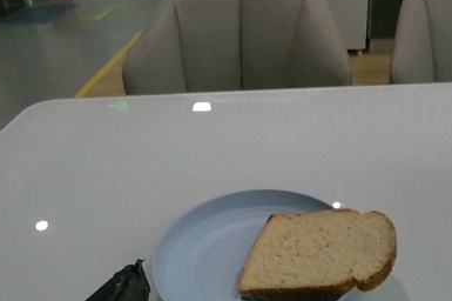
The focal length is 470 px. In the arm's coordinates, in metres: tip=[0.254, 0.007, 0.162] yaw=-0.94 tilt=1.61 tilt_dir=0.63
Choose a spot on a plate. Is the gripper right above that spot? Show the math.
Plate: at (200, 258)
Spot straight below the gripper: below the image
Offset right in the image ≈ -0.087 m
Offset up in the image ≈ 0.290 m
Image right, in the arm's axes = (cos(yaw), sin(yaw)) = (cos(-0.94), sin(-0.94)) = (0.590, -0.808)
Image up, in the arm's axes = (-sin(yaw), cos(yaw)) = (0.808, 0.590)
Move = offset right × image right + offset up × image up = -0.087 × (0.590, -0.808) + 0.290 × (0.808, 0.590) = (0.183, 0.241) m
Goal = tip + move = (0.254, 0.007) + (0.183, 0.241) = (0.437, 0.248) m
Distance to move = √(0.183² + 0.241²) = 0.303 m
Lined up (within 0.02 m)? 0.303 ≥ 0.02, so no
